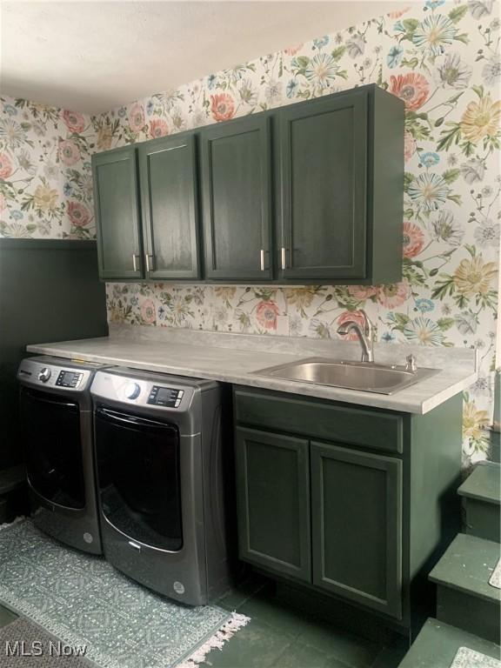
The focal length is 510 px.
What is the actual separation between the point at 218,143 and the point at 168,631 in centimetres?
211

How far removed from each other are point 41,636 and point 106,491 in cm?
61

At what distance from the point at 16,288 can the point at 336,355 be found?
1.96 metres

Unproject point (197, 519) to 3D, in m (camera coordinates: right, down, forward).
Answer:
(-0.21, 0.75, 2.07)

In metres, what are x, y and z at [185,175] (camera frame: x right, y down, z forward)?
(-0.32, -0.80, 2.56)

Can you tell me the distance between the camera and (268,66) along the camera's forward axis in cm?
257

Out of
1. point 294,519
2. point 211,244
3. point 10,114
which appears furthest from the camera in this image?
point 10,114

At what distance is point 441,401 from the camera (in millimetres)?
1796

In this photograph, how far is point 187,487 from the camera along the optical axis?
6.75 feet

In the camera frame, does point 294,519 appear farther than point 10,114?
No

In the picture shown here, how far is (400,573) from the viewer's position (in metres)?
1.72

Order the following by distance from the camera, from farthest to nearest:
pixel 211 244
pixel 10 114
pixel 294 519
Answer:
1. pixel 10 114
2. pixel 211 244
3. pixel 294 519

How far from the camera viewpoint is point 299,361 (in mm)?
2404

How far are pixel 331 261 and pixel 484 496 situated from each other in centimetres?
106

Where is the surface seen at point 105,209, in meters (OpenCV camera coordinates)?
(-0.86, -0.74, 3.02)

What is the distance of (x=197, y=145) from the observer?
2.50 meters

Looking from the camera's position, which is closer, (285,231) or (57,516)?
(285,231)

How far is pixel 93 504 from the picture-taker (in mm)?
2496

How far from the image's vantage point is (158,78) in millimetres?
2836

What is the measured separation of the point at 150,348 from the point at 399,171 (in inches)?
64.8

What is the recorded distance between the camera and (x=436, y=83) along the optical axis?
2078 millimetres

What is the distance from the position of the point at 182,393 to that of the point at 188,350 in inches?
32.7

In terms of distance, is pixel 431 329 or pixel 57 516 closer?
pixel 431 329
